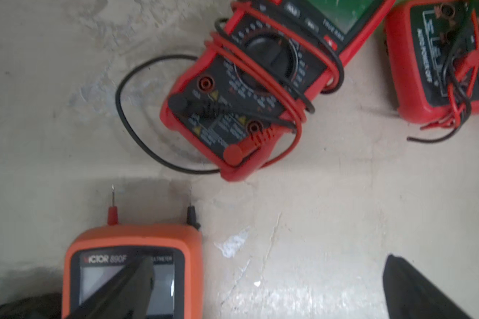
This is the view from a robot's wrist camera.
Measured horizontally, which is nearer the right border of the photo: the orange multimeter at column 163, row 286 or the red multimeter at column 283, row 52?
The red multimeter.
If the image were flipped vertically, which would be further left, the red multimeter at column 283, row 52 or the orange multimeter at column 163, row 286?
The orange multimeter.
